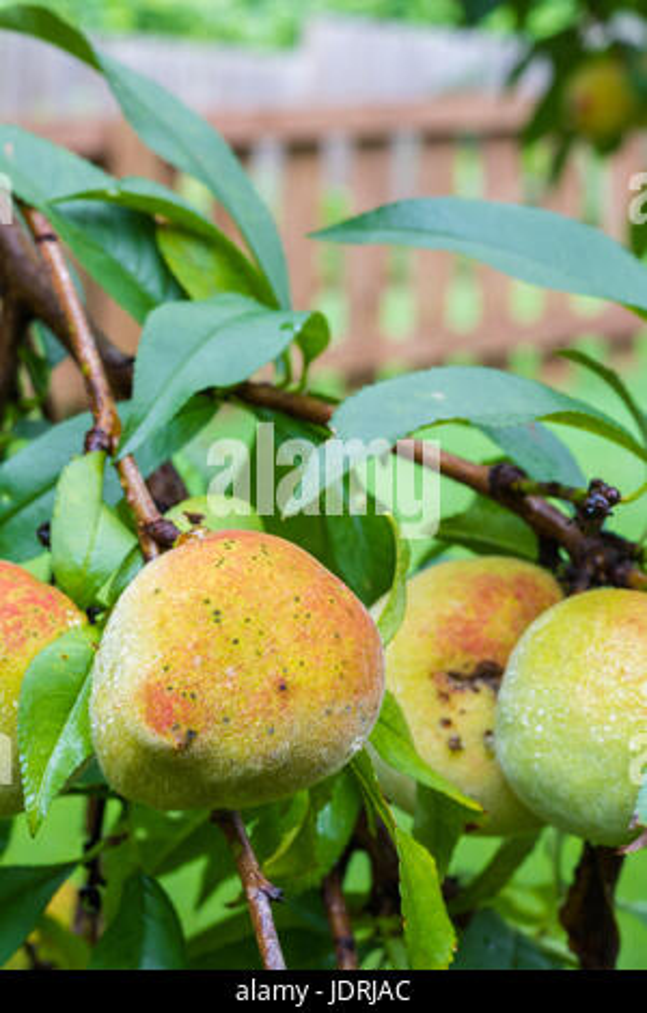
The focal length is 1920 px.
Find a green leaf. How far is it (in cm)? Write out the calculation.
Position in the image: (54, 718)
Edge pixels: (33, 833), (72, 630)
Size in pixels = √((72 − 33)² + (833 − 630)²) = 207 px
True size ≈ 4.3 cm
Distance = focal length × true size ÷ size in pixels = 1920 × 4.3 ÷ 207 = 39.9 cm
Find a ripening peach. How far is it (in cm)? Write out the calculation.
Position in the image: (233, 675)
Edge pixels: (98, 757), (359, 602)
Size in pixels = √((359 − 98)² + (757 − 602)²) = 304 px
True size ≈ 6.1 cm
Distance = focal length × true size ÷ size in pixels = 1920 × 6.1 ÷ 304 = 38.5 cm
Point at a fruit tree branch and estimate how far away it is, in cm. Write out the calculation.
Position in the image: (147, 531)
Edge pixels: (31, 207), (283, 964)
Size in pixels = √((283 − 31)² + (964 − 207)²) = 798 px
True size ≈ 18.9 cm
Distance = focal length × true size ÷ size in pixels = 1920 × 18.9 ÷ 798 = 45.5 cm
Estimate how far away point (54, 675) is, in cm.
40.2
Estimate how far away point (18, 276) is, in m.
0.573
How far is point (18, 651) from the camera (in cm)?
41.1
